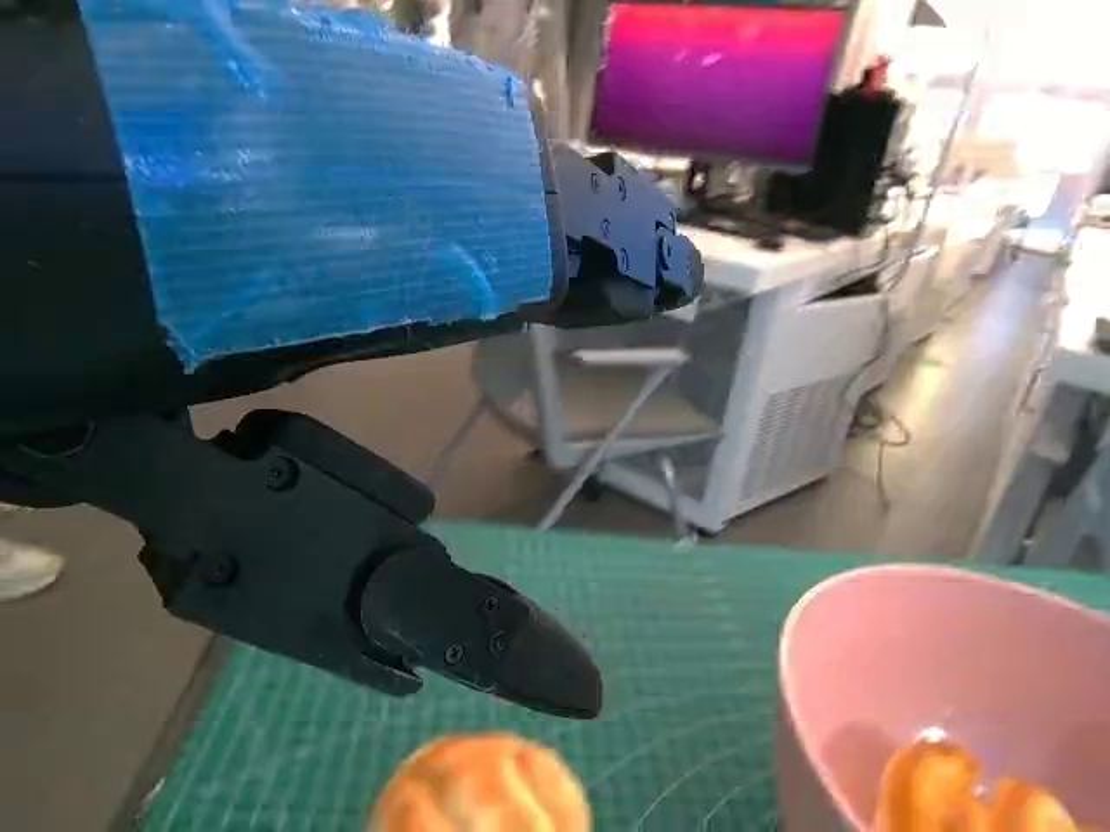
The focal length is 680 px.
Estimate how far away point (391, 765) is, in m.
0.277
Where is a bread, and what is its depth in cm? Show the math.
Position in the image: (481, 784)
Edge pixels: (389, 781), (578, 781)
Apparent size = 578 − 389 = 189 px
True size ≈ 6.8 cm
Distance = focal length × true size / apparent size = 680 × 6.8 / 189 = 24.5 cm
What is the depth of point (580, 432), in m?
1.152
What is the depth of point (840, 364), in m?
1.672
